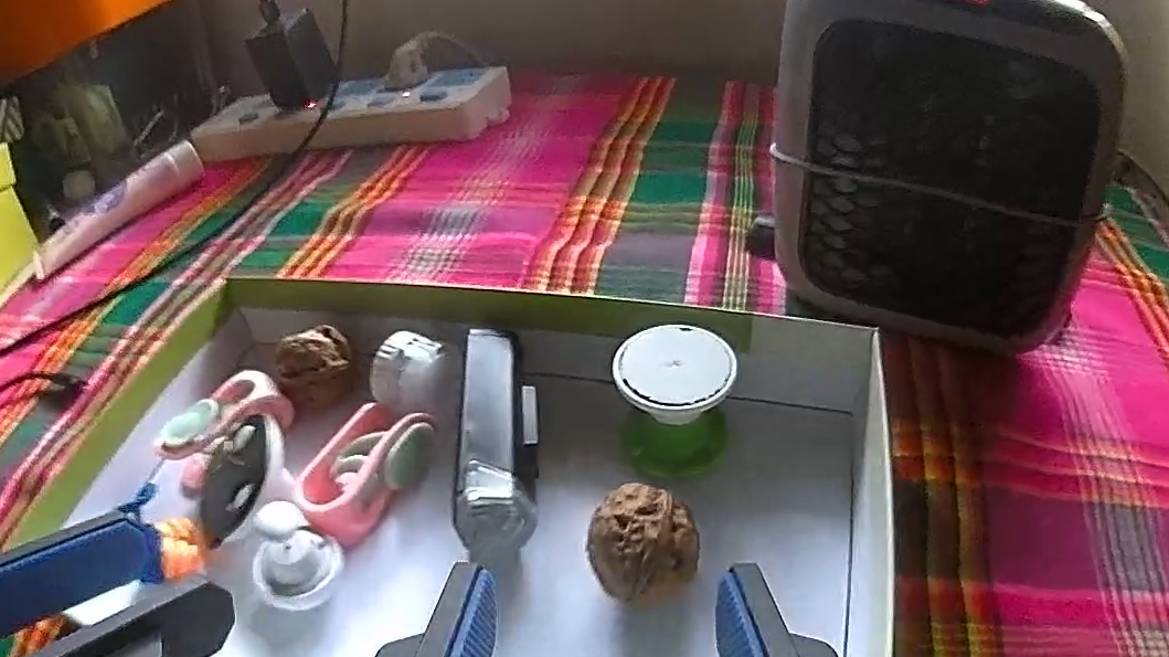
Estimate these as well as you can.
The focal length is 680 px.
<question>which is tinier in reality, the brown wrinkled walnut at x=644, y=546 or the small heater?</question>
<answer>the brown wrinkled walnut</answer>
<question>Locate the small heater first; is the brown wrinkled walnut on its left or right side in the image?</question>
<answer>left</answer>
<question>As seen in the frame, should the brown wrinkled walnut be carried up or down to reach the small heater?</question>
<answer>up</answer>
